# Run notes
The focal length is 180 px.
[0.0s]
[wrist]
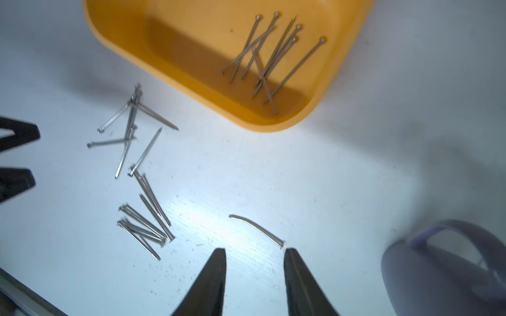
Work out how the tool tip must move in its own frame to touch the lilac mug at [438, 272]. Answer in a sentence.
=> You'd move 5.8 inches right, 2.1 inches down and 1.0 inches forward.
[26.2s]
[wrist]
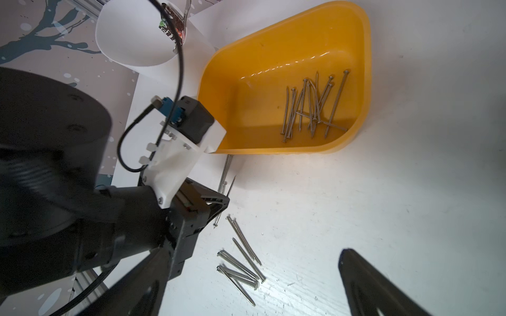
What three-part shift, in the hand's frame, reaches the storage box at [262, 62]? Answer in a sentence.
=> It needs 0.5 inches right, 3.4 inches up and 10.5 inches forward.
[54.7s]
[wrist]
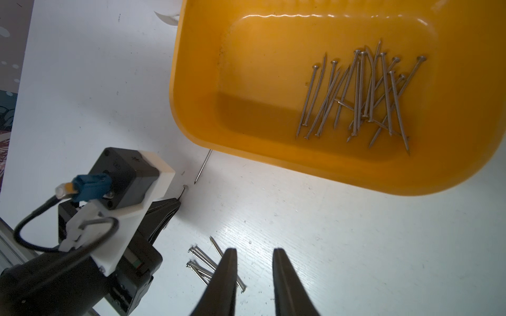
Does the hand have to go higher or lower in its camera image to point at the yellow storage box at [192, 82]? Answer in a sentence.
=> Go up.
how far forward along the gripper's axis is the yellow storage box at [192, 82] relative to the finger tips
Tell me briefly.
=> Still 5.4 inches.
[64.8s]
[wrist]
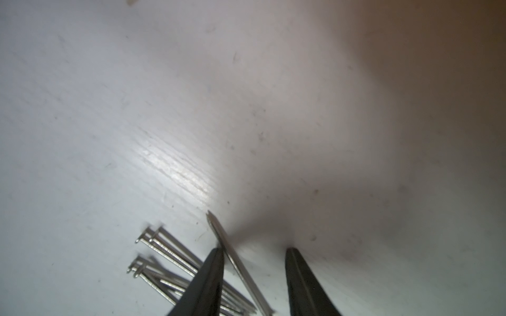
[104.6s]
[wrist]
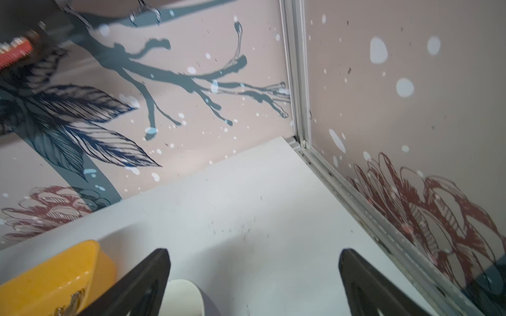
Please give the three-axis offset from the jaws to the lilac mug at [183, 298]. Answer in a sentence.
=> The move is 3.2 inches left, 5.5 inches down and 2.0 inches forward.
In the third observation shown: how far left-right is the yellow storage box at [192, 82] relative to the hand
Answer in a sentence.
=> I'd say 2.6 inches left.
